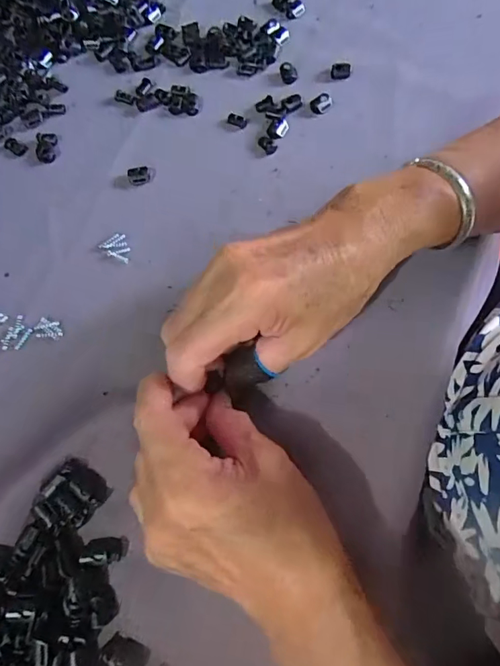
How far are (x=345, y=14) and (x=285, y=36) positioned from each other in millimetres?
62

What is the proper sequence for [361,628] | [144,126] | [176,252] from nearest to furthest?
[361,628] < [176,252] < [144,126]

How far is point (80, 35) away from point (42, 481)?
1.115 feet

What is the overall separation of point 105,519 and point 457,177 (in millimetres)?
265

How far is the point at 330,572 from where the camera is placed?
0.195 meters

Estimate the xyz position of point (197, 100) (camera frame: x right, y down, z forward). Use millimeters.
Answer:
(-39, -177, 352)

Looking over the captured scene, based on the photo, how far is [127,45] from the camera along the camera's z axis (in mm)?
371

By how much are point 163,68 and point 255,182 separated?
0.128 metres

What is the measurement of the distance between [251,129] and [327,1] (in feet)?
0.495

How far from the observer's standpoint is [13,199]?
32.6 centimetres

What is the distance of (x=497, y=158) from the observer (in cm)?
26.1

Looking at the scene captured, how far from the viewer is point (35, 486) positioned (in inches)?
10.02

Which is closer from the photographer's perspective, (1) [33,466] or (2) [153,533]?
(2) [153,533]

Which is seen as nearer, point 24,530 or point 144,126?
point 24,530

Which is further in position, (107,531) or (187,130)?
(187,130)

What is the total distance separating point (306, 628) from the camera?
0.192 m

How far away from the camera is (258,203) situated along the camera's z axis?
323mm

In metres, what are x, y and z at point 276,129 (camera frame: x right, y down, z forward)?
(0.019, -0.149, 0.340)

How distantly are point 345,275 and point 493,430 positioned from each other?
146mm

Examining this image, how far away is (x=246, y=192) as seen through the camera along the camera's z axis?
32.8cm

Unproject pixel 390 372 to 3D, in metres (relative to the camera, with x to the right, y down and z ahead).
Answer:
(0.089, 0.025, 0.296)

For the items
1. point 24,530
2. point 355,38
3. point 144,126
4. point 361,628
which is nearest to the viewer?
point 361,628

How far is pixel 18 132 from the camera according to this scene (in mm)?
344
